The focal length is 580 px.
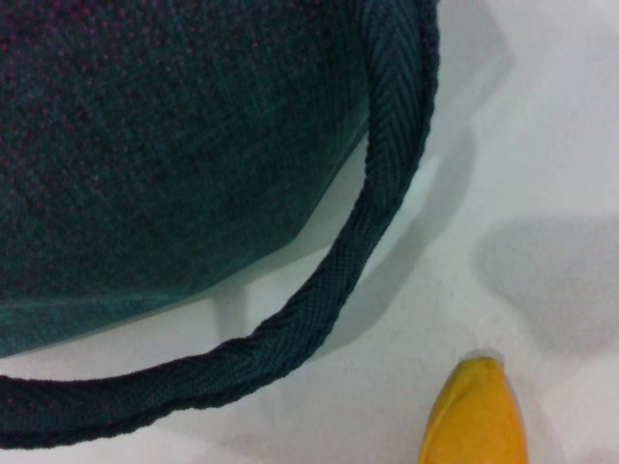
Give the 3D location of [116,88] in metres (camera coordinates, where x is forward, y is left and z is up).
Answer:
(0.096, 0.033, 0.024)

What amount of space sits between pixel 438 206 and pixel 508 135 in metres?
0.038

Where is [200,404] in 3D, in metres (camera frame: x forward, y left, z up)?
(0.145, 0.028, -0.042)

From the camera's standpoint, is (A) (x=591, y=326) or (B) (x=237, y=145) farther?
(A) (x=591, y=326)

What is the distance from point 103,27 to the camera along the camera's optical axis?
0.089m

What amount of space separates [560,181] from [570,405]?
0.078 metres

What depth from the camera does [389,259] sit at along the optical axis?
21.5cm

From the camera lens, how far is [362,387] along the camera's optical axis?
0.206 meters

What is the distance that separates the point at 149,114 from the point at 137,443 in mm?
159

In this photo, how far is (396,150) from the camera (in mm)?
116

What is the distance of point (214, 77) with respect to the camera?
4.05 inches

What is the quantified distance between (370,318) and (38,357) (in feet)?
0.433

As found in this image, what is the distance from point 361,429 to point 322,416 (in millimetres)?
14

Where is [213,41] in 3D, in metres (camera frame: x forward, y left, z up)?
(0.098, 0.017, 0.032)

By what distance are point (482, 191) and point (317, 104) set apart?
0.376ft

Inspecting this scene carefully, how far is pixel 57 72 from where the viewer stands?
3.56 inches

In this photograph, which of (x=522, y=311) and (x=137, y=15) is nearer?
(x=137, y=15)

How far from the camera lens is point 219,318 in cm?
22.1

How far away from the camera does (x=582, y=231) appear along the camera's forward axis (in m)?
0.208

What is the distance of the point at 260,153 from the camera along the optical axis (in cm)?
12.6
